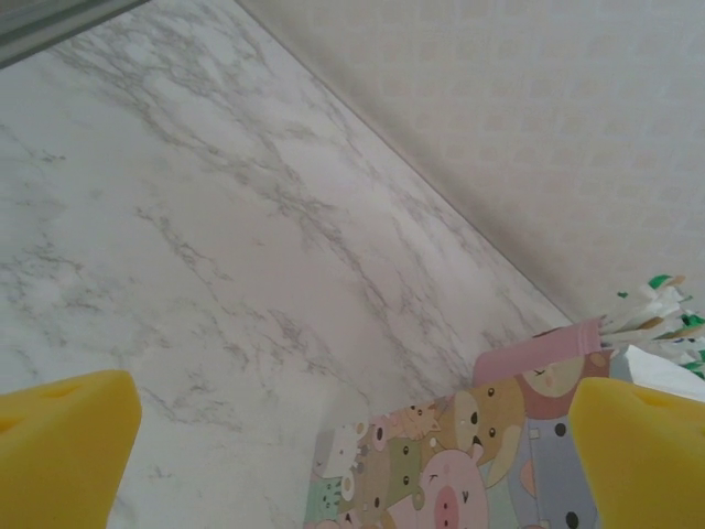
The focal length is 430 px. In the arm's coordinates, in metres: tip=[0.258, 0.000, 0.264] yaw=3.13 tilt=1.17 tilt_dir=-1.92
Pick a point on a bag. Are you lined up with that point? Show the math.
Bag: pixel (441, 474)
Going straight down, the gripper lands at: (110, 473)
Offset right in the image ≈ 0.146 m
Offset up in the image ≈ 0.001 m
Image right, in the arm's axes = (cos(yaw), sin(yaw)) = (cos(3.13), sin(3.13)) = (-1.000, 0.012)
Image up, in the arm's axes = (-sin(yaw), cos(yaw)) = (-0.012, -1.000)
Move = offset right × image right + offset up × image up = 0.146 × (-1.000, 0.012) + 0.001 × (-0.012, -1.000) = (-0.146, 0.001) m
Goal = tip + move = (0.258, 0.000) + (-0.146, 0.001) = (0.112, 0.001) m
Length of the move = √((-0.146)² + 0.001²) = 0.146 m
Lined up (within 0.02 m)? 0.146 ≥ 0.02, so no
